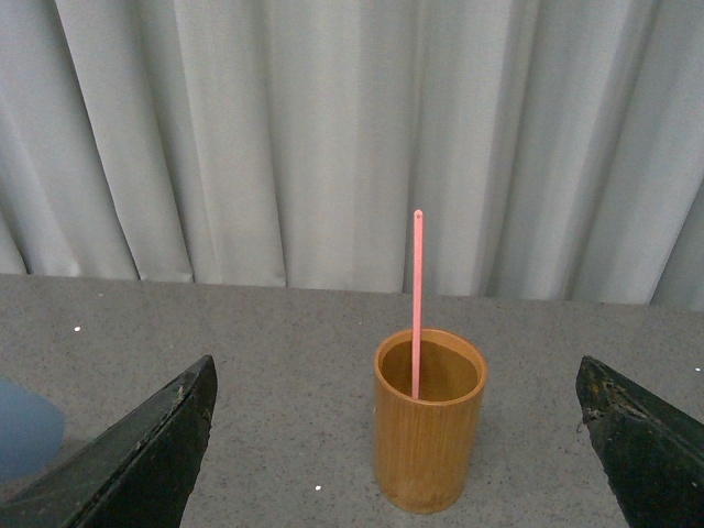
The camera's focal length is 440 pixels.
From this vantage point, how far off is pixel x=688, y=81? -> Approximately 49.6cm.
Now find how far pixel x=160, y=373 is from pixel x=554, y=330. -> roughly 48.8cm
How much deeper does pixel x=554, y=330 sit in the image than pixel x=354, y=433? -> Close to 14.0cm.
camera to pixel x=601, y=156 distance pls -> Roughly 54.4cm.
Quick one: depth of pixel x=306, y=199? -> Roughly 59.8cm from the viewpoint.
